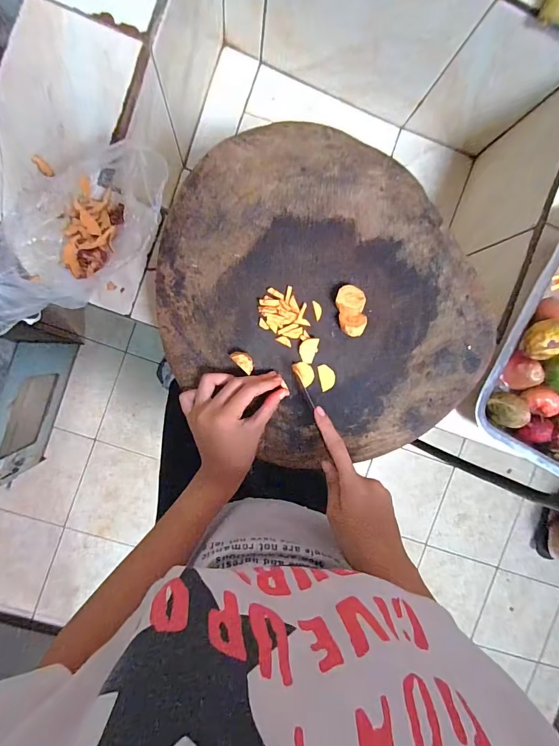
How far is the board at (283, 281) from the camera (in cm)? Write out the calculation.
Edges: (318, 123), (318, 468)
Real size ≈ 37.3 cm
Size in pixels = 468 − 123 = 345 px
Focal length ≈ 370 px
Depth = focal length × real size ÷ size in pixels = 370 × 37.3 ÷ 345 = 40.0 cm
